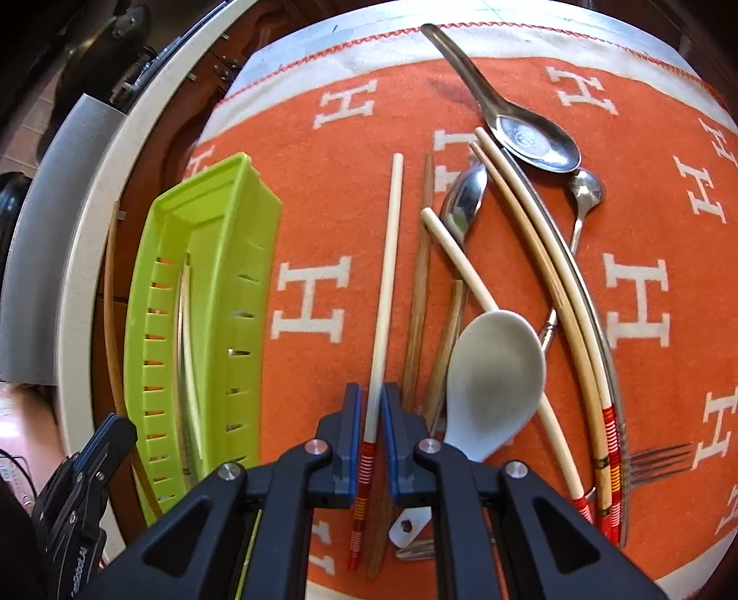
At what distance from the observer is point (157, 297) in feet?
0.578

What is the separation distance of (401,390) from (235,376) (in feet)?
0.278

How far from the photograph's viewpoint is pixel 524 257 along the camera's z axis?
112 millimetres

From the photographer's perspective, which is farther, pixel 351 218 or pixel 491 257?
pixel 351 218

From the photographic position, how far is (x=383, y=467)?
0.406 feet

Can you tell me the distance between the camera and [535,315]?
0.108 metres

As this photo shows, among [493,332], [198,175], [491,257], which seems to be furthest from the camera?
[198,175]

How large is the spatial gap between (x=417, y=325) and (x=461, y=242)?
0.137 ft

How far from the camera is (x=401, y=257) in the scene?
0.134 m

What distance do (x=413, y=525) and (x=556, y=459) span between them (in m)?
0.073

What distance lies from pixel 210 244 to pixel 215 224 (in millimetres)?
17

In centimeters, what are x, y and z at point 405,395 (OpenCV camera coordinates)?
(1.6, 3.5, 12.3)

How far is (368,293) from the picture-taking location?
138 mm

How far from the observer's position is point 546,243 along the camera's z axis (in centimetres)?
10.2

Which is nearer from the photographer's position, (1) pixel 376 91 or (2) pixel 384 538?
(2) pixel 384 538

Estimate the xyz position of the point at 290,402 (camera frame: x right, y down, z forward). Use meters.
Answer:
(-0.044, 0.046, 0.147)

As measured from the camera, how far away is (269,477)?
69 millimetres

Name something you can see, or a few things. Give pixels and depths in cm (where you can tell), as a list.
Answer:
- green tray [208, 286]
- fork [660, 459]
- orange cloth [323, 208]: 15.4 cm
- white ceramic spoon [496, 374]: 9.9 cm
